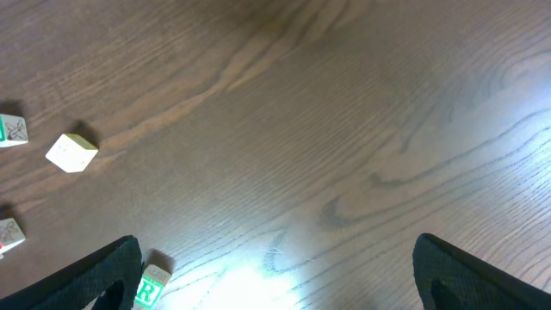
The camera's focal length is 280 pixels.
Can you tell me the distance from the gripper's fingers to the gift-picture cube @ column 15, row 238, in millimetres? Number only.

357

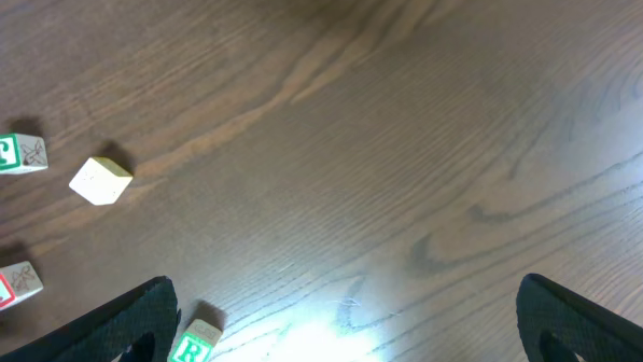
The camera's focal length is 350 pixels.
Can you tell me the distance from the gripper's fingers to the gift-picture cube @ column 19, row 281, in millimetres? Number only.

352

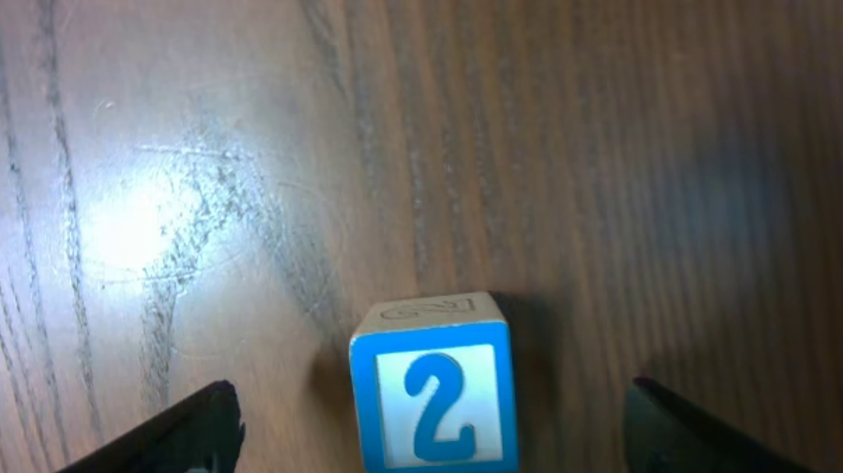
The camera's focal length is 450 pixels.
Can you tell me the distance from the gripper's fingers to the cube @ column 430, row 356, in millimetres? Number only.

20

